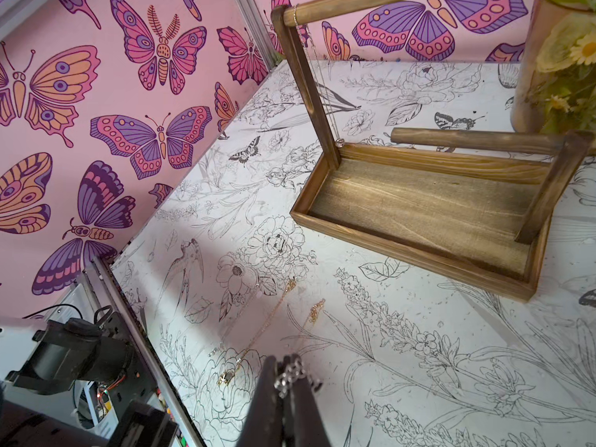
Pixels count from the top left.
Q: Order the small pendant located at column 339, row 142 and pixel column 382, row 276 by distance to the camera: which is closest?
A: Pixel column 382, row 276
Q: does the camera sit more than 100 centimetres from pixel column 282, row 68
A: No
